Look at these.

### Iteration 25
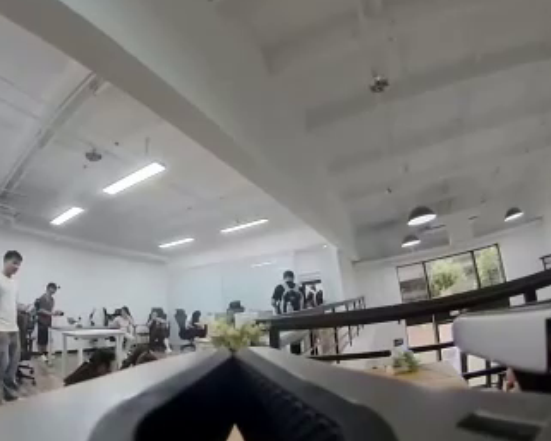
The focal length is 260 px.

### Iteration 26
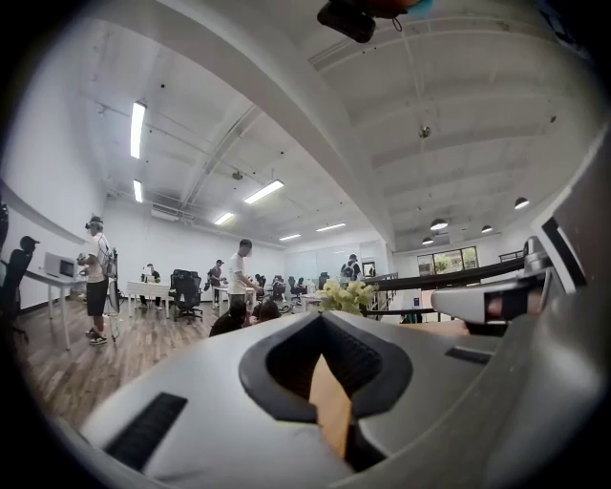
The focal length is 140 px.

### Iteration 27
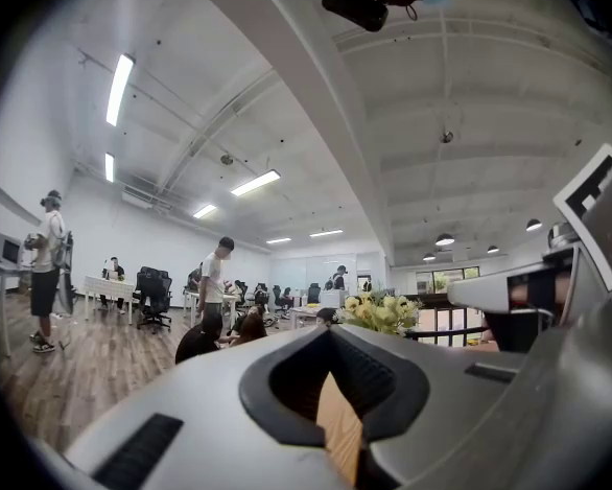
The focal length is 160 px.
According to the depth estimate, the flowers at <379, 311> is 0.33 m from the camera.
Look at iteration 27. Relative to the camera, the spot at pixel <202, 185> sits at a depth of 3.71 m.
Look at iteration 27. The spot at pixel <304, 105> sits 0.79 m from the camera.
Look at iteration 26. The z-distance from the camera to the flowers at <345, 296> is 0.49 m.
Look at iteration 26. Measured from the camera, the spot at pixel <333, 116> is 1.27 m away.
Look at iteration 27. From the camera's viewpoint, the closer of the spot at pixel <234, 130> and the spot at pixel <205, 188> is the spot at pixel <234, 130>.
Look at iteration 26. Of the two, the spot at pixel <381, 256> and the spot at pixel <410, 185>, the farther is the spot at pixel <381, 256>.
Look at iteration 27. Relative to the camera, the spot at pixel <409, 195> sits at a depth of 3.64 m.
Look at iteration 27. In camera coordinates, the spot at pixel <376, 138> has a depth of 2.31 m.
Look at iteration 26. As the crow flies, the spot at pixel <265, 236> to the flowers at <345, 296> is 6.28 m.
